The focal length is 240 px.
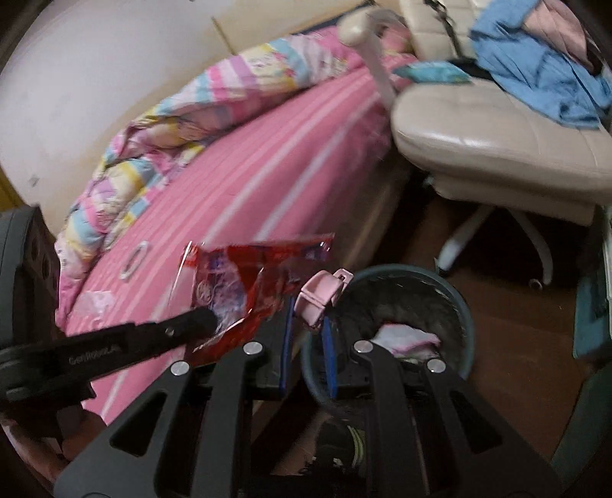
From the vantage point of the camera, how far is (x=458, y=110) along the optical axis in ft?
0.95

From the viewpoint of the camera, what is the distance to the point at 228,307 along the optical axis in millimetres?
153

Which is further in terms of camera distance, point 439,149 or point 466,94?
point 466,94

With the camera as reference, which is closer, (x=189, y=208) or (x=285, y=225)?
(x=285, y=225)

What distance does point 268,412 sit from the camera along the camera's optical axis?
0.39 m

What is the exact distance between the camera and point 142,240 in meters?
0.48

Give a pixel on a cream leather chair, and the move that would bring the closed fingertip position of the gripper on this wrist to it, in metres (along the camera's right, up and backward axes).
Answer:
(489,141), offset (0.257, 0.184, -0.105)

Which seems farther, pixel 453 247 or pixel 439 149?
pixel 453 247

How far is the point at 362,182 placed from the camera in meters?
0.48

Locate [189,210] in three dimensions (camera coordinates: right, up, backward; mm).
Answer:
(-231, 70, -420)

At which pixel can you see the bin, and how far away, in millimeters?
(451,291), 308 millimeters

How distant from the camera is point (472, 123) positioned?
25.8 cm

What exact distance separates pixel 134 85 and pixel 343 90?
6.141 ft

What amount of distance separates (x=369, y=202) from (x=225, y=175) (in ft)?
1.06

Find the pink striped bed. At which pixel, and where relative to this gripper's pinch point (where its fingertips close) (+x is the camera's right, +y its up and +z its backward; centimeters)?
(275,168), offset (-5.4, 16.8, -25.2)

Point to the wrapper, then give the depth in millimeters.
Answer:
(244,279), 164 millimeters

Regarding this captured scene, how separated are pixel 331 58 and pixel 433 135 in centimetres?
62.7

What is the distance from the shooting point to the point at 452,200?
745 mm

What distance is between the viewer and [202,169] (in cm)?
57.8

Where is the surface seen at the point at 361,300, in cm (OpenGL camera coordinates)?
(10.2, -10.2, -42.8)

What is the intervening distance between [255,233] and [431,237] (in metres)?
0.60
